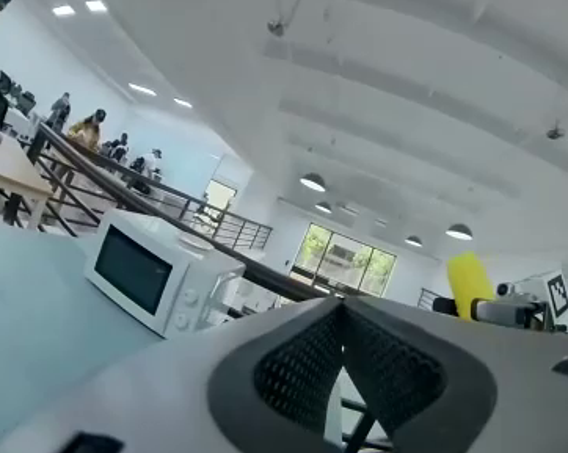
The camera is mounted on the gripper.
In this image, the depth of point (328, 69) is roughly 3.07 m.
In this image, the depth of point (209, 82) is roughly 2.95 m.
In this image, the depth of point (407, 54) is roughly 2.19 m.
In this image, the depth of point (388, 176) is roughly 5.40 m.
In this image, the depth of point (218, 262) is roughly 0.78 m.
